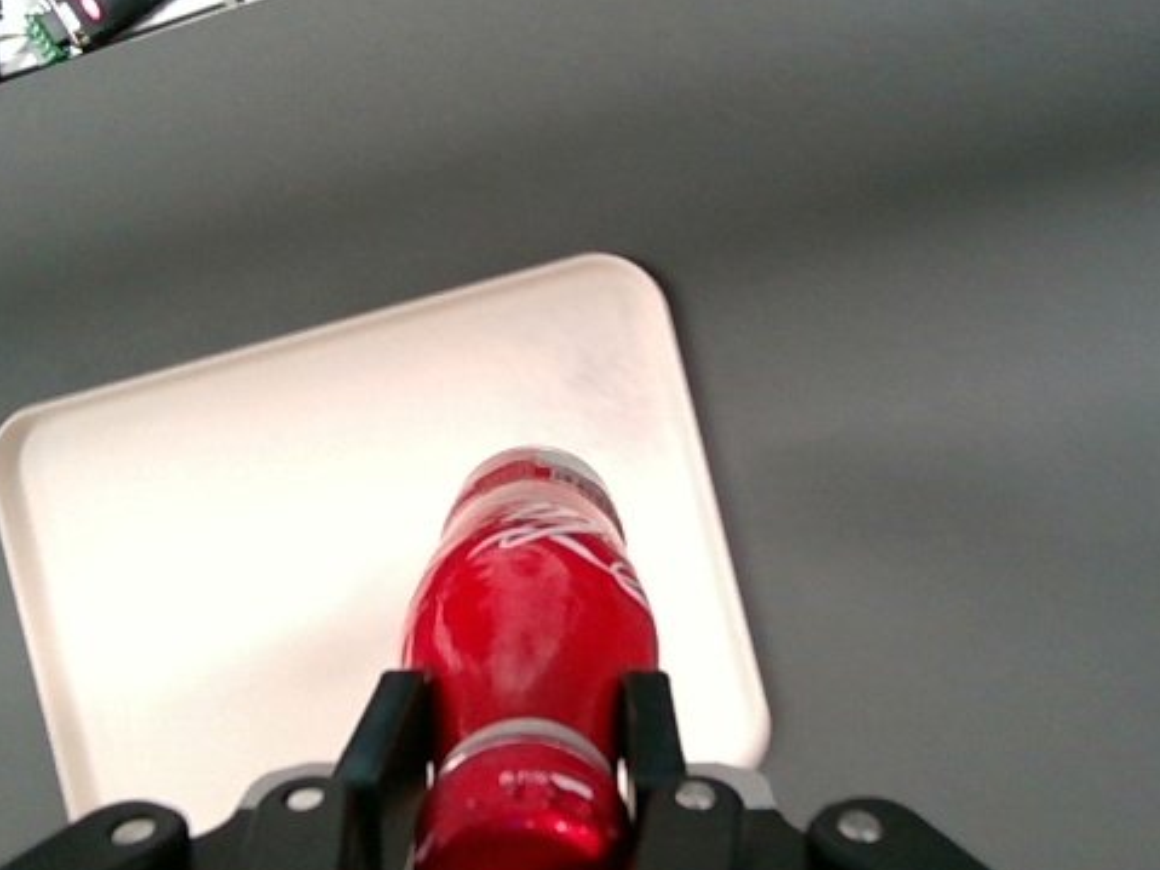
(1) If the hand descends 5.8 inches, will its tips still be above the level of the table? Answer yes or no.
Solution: yes
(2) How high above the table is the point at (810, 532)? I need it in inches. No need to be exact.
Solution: 0 inches
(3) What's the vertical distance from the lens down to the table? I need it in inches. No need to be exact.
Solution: 18 inches
